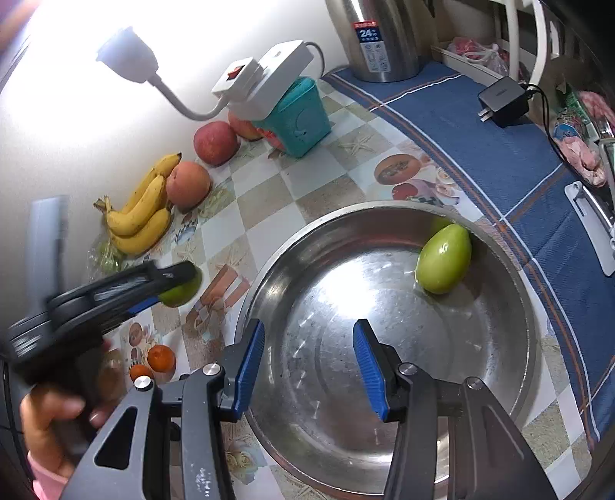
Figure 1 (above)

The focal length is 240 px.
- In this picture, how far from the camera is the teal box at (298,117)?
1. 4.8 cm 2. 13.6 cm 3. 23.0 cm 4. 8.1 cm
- 3
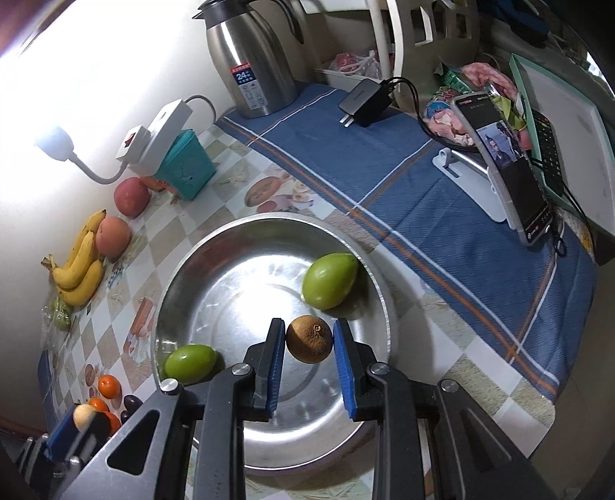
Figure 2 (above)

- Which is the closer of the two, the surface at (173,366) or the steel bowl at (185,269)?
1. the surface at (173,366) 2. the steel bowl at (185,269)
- 1
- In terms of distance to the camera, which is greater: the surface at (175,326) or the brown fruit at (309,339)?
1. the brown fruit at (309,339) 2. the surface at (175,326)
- 2
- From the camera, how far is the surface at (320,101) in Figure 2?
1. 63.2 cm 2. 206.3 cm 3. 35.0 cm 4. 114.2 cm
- 3
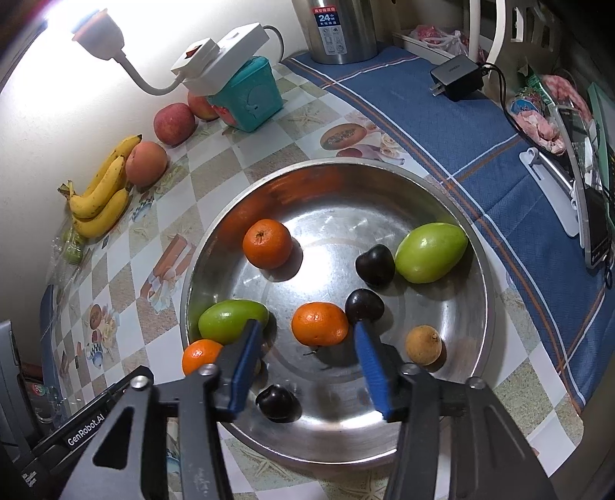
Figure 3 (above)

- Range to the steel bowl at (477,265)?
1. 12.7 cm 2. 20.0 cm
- 1
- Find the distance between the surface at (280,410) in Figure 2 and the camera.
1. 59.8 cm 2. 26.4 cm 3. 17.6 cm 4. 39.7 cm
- 3
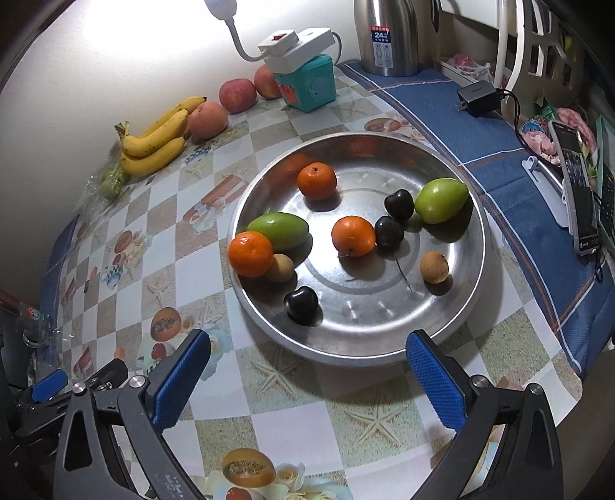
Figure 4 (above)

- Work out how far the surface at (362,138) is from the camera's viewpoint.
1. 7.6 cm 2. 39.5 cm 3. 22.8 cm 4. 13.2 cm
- 3
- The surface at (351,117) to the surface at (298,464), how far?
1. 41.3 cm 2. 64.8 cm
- 1
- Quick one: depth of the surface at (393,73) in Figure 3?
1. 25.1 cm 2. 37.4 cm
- 1
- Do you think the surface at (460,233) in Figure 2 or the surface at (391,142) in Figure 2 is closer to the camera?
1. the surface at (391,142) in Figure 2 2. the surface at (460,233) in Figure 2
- 2
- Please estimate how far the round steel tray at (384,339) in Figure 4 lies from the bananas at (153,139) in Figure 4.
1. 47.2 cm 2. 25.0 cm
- 1
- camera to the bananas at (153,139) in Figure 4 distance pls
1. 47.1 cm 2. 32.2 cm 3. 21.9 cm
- 2
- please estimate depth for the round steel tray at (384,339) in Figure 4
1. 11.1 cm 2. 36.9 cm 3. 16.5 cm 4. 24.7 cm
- 3
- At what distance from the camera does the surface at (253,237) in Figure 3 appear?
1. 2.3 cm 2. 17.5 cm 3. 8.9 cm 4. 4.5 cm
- 2
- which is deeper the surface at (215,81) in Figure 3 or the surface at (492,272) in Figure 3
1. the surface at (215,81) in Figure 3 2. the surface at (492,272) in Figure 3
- 1
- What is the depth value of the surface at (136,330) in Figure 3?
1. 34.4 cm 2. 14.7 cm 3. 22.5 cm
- 3
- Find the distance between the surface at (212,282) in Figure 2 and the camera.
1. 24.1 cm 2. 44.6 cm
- 1
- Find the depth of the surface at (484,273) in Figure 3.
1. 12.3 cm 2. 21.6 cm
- 1
